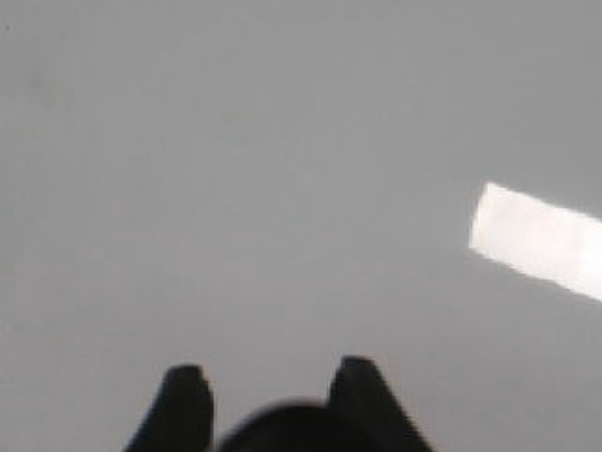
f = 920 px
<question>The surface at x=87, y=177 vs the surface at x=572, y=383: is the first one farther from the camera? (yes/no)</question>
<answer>yes</answer>
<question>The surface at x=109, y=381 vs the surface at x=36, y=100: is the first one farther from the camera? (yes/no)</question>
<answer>no</answer>
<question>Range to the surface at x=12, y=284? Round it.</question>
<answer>21 cm</answer>
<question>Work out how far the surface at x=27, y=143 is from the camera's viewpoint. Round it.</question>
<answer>23 cm</answer>
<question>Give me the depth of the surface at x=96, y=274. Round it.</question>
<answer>21 cm</answer>
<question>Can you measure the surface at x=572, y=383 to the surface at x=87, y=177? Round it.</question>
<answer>12 cm</answer>
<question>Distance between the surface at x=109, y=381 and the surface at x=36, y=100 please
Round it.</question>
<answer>8 cm</answer>
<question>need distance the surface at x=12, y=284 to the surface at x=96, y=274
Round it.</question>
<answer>2 cm</answer>
